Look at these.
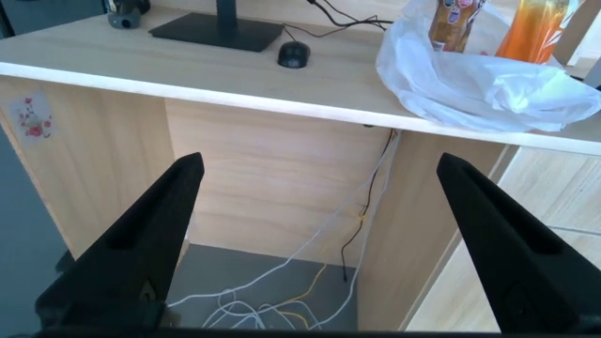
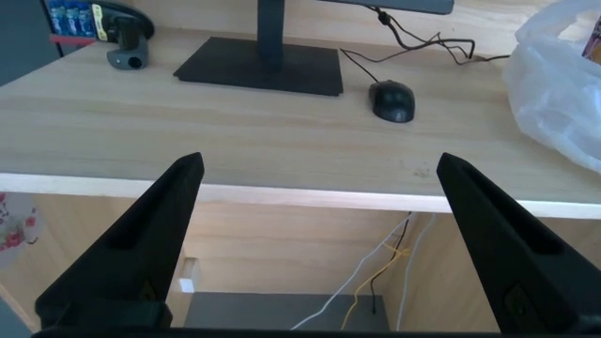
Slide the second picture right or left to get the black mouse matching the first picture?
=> left
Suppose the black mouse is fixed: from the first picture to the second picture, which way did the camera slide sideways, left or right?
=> left
